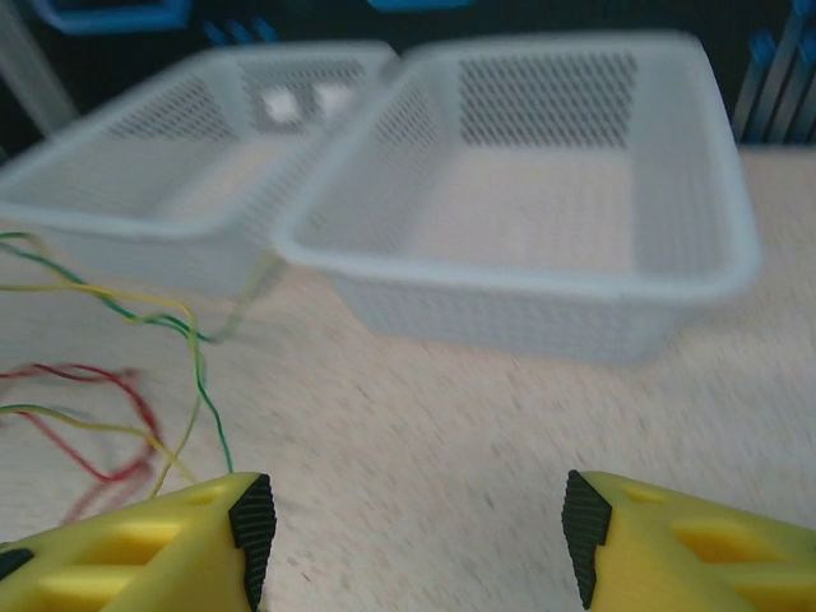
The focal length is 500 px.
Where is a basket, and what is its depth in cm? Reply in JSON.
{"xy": [537, 194], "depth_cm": 47.0}
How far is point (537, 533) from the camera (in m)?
0.26
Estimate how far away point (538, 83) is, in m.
0.49
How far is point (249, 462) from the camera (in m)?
0.31
